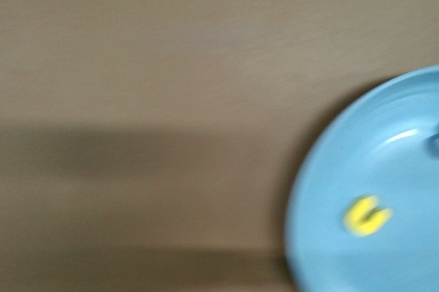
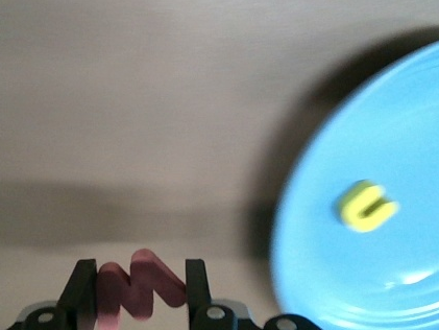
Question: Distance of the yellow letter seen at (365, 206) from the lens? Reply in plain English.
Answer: 0.209 meters from the camera.

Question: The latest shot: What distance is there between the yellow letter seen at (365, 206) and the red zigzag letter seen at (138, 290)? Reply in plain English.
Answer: About 0.132 meters, straight-line.

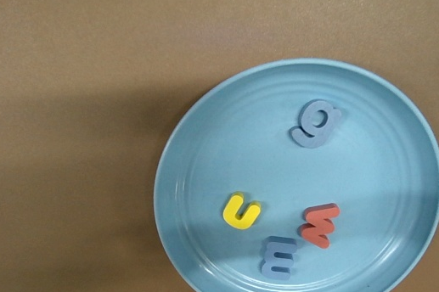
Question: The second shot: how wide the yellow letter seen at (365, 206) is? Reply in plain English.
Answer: About 0.028 meters across.

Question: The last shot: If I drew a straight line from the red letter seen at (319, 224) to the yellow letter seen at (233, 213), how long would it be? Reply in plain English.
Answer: Just about 0.064 meters.

